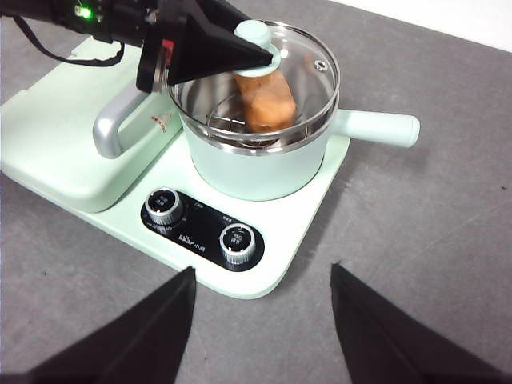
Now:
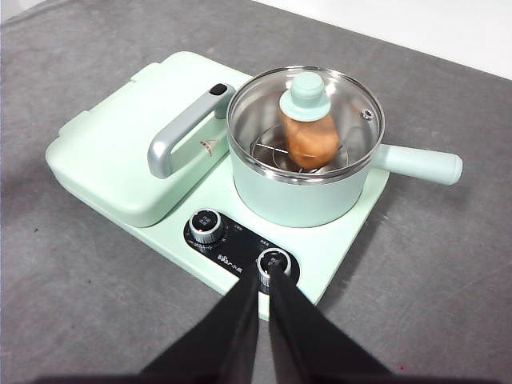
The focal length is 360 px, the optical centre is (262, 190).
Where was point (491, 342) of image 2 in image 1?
[454, 298]
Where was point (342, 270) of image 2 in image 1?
[308, 239]
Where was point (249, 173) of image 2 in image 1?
[205, 147]
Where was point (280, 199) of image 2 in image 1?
[239, 173]
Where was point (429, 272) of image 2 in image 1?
[392, 235]
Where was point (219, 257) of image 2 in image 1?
[180, 237]
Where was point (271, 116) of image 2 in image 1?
[225, 86]
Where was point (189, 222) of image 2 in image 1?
[145, 203]
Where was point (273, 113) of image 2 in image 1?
[226, 83]
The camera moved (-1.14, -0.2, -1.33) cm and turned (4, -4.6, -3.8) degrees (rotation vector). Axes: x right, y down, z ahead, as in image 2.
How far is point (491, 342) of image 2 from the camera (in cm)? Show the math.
In image 1: (454, 298)
Lens distortion: small
Corrected for the turn = (454, 298) rotated by (-4, 4.6, 3.8) degrees = (489, 347)
Disparity in y = 347 - 342 = 5 px, too small to triangulate
Depth by eye: about 37.0 cm
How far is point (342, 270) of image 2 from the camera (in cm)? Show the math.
In image 1: (308, 239)
Lens distortion: small
Corrected for the turn = (308, 239) rotated by (-4, 4.6, 3.8) degrees = (334, 270)
Disparity in x = 334 - 342 = -8 px, too small to triangulate
Depth by eye: about 42.0 cm
